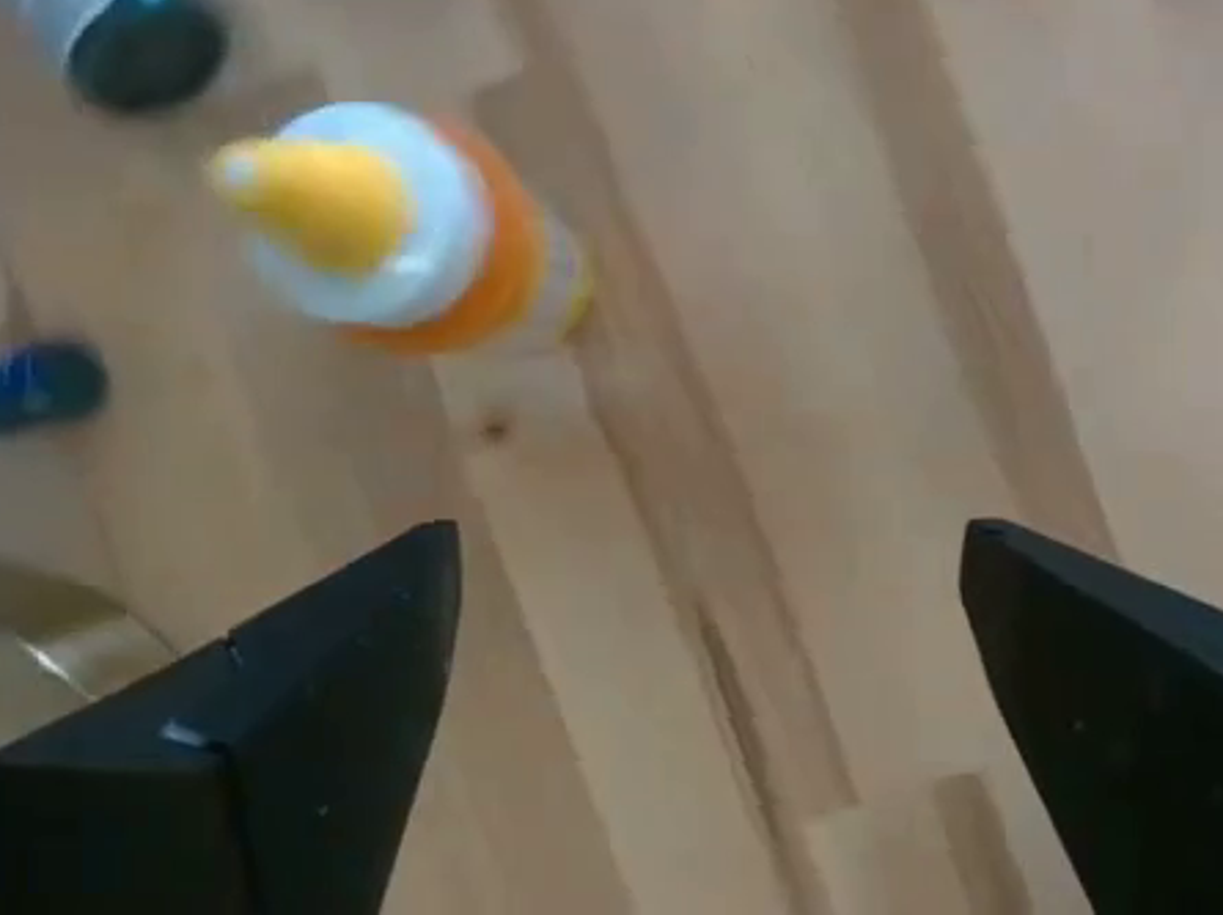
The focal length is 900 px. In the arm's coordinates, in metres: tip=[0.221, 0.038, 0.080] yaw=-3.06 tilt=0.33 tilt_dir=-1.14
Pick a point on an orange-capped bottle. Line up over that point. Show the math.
Orange-capped bottle: pixel (413, 245)
Where the gripper would land: (746, 482)
Offset right in the image ≈ -0.036 m
Offset up in the image ≈ 0.038 m
Image right, in the arm's axes = (cos(yaw), sin(yaw)) = (cos(-3.06), sin(-3.06)) = (-0.997, -0.082)
Image up, in the arm's axes = (-sin(yaw), cos(yaw)) = (0.082, -0.997)
Move = offset right × image right + offset up × image up = -0.036 × (-0.997, -0.082) + 0.038 × (0.082, -0.997) = (0.039, -0.035) m
Target = tip + move = (0.221, 0.038) + (0.039, -0.035) = (0.260, 0.003) m
Distance to move = √(0.039² + (-0.035)²) = 0.052 m
Lined up before the move (within 0.02 m)? 0.052 ≥ 0.02, so no
